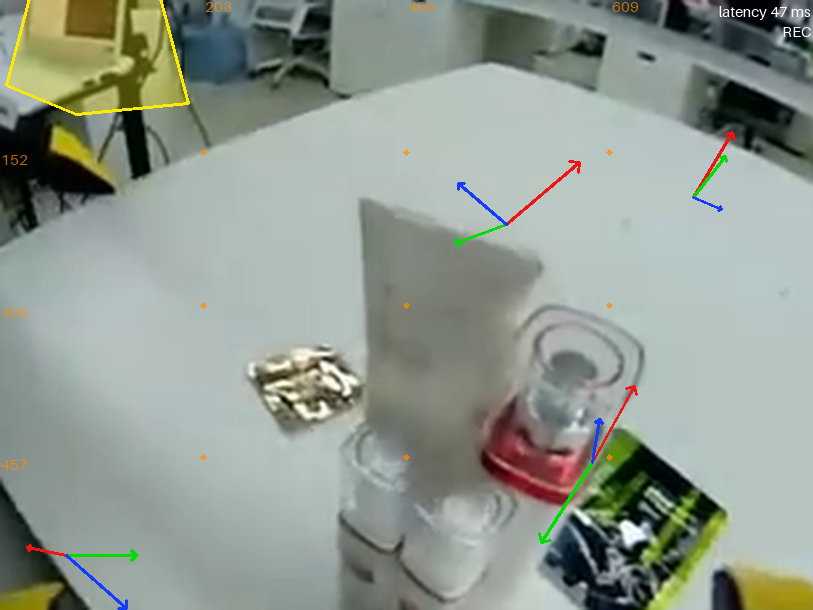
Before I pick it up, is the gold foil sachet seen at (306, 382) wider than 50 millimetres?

Yep

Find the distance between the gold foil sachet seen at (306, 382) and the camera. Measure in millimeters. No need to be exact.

364 millimetres

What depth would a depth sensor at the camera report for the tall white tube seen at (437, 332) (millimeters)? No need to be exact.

173 millimetres

